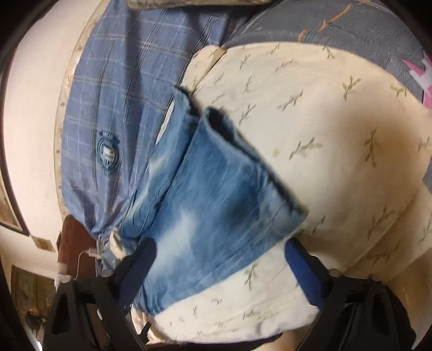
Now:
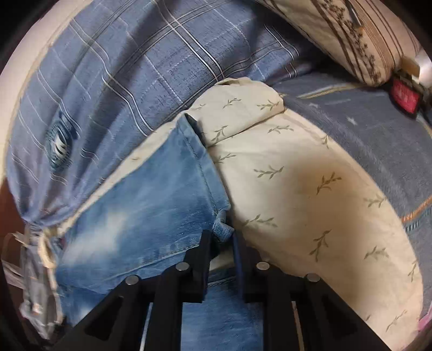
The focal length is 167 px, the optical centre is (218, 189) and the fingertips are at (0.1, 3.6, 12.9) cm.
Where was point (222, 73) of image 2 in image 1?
[191, 55]
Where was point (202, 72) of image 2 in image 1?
[178, 60]
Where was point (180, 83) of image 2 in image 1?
[169, 73]
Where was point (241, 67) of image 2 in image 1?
[201, 45]
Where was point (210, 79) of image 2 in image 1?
[185, 61]
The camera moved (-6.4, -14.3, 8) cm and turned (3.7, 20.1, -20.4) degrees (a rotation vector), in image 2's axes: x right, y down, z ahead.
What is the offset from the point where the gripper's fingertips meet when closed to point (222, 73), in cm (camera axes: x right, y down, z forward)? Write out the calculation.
In image 1: (191, 55)
Lens distortion: too large to triangulate
Estimated depth: about 22.5 cm
Right of the camera: about 0.6 cm
Down from the camera: about -18.9 cm
From the fingertips = (right, down, depth) - fingertips = (0.6, -18.9, 22.5) - (0.1, 3.6, 12.9) = (0.5, -22.5, 9.6) cm
Between the fingers? no
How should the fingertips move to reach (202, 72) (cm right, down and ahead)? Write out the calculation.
In image 1: (178, 60)
Lens distortion: too large to triangulate
Estimated depth: about 22.1 cm
Right of the camera: about -2.6 cm
Down from the camera: about -19.0 cm
From the fingertips = (right, down, depth) - fingertips = (-2.6, -19.0, 22.1) - (0.1, 3.6, 12.9) = (-2.7, -22.6, 9.2) cm
Between the fingers? no
